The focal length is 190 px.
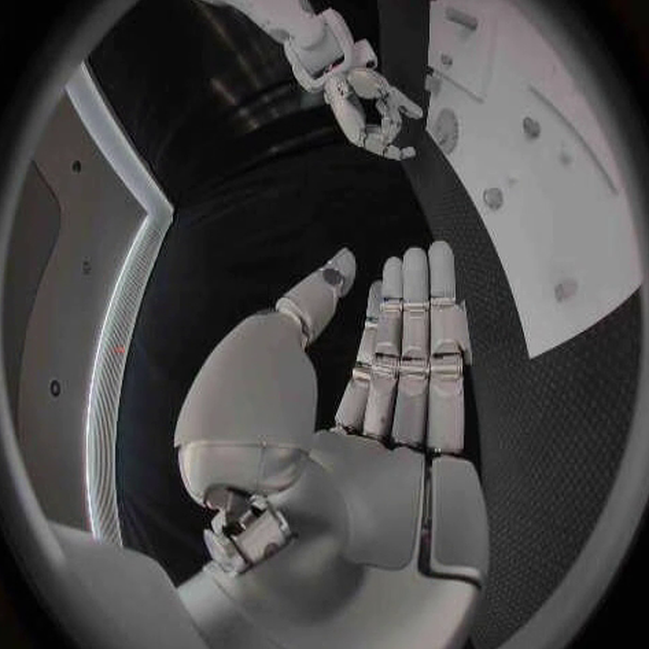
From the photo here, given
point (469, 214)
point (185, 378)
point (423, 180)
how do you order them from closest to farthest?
1. point (469, 214)
2. point (423, 180)
3. point (185, 378)

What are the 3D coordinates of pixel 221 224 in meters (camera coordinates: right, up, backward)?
(-0.704, 0.551, -1.100)

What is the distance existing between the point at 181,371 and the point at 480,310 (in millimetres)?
1100

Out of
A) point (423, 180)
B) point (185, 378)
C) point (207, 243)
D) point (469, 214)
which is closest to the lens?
point (469, 214)

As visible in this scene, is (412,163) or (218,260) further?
(218,260)

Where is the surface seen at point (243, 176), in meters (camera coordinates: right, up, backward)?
(-0.677, 0.994, -1.295)

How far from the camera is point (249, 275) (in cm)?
85.8

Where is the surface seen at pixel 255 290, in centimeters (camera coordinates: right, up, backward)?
(-31.2, 12.6, -81.4)

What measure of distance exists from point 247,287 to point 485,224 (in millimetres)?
870

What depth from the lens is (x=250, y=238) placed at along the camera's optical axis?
3.139ft

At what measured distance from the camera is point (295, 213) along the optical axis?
3.054ft

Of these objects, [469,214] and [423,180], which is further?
[423,180]

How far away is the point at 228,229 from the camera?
105.0cm

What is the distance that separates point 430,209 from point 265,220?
0.885m

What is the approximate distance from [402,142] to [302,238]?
1.801 ft

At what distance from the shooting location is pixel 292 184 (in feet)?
3.421

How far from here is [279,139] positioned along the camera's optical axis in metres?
1.096

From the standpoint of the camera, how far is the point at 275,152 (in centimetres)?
118.3

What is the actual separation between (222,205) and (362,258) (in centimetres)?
116.8

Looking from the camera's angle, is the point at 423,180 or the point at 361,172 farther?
the point at 361,172

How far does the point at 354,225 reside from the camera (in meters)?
0.801

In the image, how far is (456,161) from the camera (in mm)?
218

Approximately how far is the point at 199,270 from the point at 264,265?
48.9 cm
